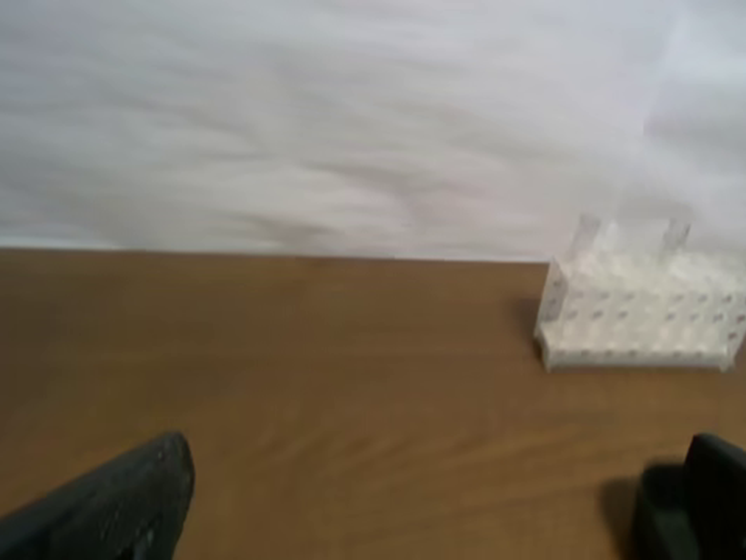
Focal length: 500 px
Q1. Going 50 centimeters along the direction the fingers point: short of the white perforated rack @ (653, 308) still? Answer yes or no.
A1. No.

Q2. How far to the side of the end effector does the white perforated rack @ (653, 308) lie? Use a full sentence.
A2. Centering the tool tip on the white perforated rack @ (653, 308) calls for a sideways translation of 7.0 inches right.

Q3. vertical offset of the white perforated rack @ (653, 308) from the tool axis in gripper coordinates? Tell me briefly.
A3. It's 5.3 inches down in the gripper's frame.

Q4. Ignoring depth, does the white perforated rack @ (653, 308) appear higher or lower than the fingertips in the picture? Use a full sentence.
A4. The white perforated rack @ (653, 308) is higher in the picture.

